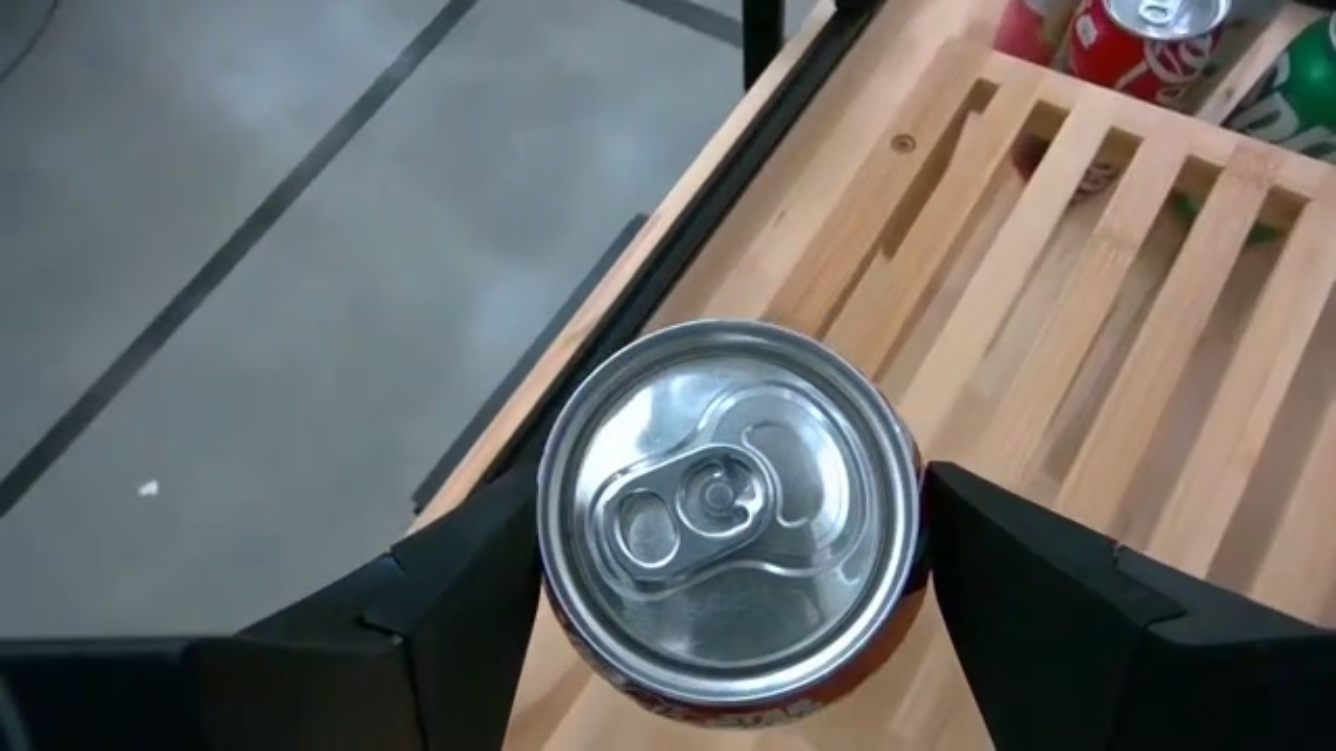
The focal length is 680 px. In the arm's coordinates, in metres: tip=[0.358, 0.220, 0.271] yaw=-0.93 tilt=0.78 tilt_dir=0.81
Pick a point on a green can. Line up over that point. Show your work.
Green can: pixel (1282, 113)
Going straight down, the gripper lands at: (734, 498)
Error right in the image ≈ 0.259 m
Error up in the image ≈ 0.226 m
Image right, in the arm's axes = (cos(yaw), sin(yaw)) = (cos(-0.93), sin(-0.93)) = (0.598, -0.802)
Image up, in the arm's axes = (-sin(yaw), cos(yaw)) = (0.802, 0.598)
Move = error right * image right + error up * image up = 0.259 * (0.598, -0.802) + 0.226 * (0.802, 0.598) = (0.336, -0.073) m
Goal = tip + move = (0.358, 0.220) + (0.336, -0.073) = (0.694, 0.147) m
Distance to move = sqrt(0.336^2 + (-0.073)^2) = 0.344 m
Lined up before the move (within 0.02 m)? 0.344 >= 0.02, so no
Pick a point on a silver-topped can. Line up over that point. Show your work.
Silver-topped can: pixel (731, 476)
Going straight down, the gripper lands at: (734, 498)
Error right in the image ≈ 0.001 m
Error up in the image ≈ -0.001 m
Image right, in the arm's axes = (cos(yaw), sin(yaw)) = (cos(-0.93), sin(-0.93)) = (0.598, -0.802)
Image up, in the arm's axes = (-sin(yaw), cos(yaw)) = (0.802, 0.598)
Move = error right * image right + error up * image up = 0.001 * (0.598, -0.802) + (-0.001) * (0.802, 0.598) = (0.000, -0.001) m
Goal = tip + move = (0.358, 0.220) + (0.000, -0.001) = (0.358, 0.219) m
Distance to move = sqrt(0.000^2 + (-0.001)^2) = 0.001 m
Lined up before the move (within 0.02 m)? 0.001 < 0.02, so yes
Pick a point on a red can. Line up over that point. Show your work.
Red can: pixel (1138, 40)
Going straight down, the gripper lands at: (734, 498)
Error right in the image ≈ 0.186 m
Error up in the image ≈ 0.246 m
Image right, in the arm's axes = (cos(yaw), sin(yaw)) = (cos(-0.93), sin(-0.93)) = (0.598, -0.802)
Image up, in the arm's axes = (-sin(yaw), cos(yaw)) = (0.802, 0.598)
Move = error right * image right + error up * image up = 0.186 * (0.598, -0.802) + 0.246 * (0.802, 0.598) = (0.309, -0.002) m
Goal = tip + move = (0.358, 0.220) + (0.309, -0.002) = (0.667, 0.218) m
Distance to move = sqrt(0.309^2 + (-0.002)^2) = 0.309 m
Lined up before the move (within 0.02 m)? 0.309 >= 0.02, so no
